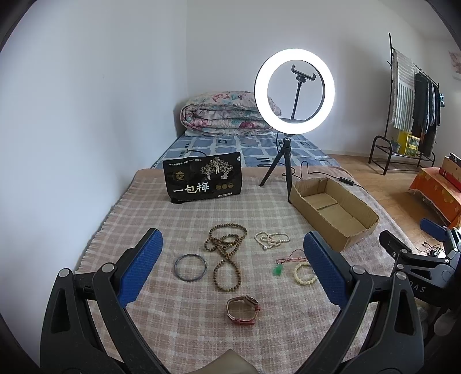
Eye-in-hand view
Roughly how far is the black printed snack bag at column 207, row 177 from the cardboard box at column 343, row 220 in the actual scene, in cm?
about 43.7 cm
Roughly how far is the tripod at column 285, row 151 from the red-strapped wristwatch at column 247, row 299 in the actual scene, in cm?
about 43.4 cm
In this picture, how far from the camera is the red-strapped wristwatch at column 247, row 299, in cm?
about 26.4 cm
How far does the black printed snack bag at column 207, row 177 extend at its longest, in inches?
about 9.2 in
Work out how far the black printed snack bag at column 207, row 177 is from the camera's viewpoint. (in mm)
about 539 mm
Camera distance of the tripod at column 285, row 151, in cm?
about 53.7 cm
